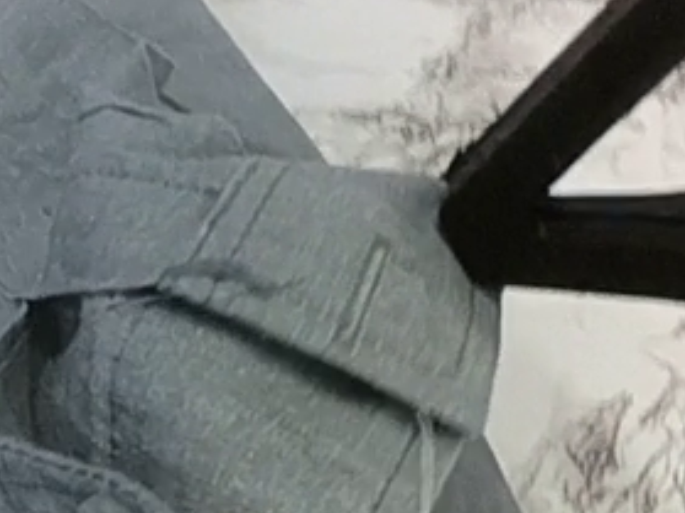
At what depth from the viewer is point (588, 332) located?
300mm

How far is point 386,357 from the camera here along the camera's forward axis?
0.400 ft

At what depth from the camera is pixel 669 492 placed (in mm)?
272

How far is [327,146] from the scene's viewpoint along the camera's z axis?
31.5 centimetres

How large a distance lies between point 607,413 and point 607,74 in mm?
205

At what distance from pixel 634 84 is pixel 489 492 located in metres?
0.173

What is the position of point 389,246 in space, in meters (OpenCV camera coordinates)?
(0.007, -0.002, 0.130)

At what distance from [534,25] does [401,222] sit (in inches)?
11.84

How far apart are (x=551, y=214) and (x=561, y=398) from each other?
169mm

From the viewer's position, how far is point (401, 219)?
133 mm

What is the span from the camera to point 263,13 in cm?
34.8

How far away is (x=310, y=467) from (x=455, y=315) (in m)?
0.033

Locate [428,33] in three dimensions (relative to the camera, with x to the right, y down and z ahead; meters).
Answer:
(0.040, -0.102, 0.370)

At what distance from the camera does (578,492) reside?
0.860 feet

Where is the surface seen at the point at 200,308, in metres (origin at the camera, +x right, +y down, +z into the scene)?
(-0.021, 0.008, 0.123)

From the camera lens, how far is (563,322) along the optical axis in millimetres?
299

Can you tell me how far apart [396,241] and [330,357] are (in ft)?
0.074

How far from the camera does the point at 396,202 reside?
0.439 feet
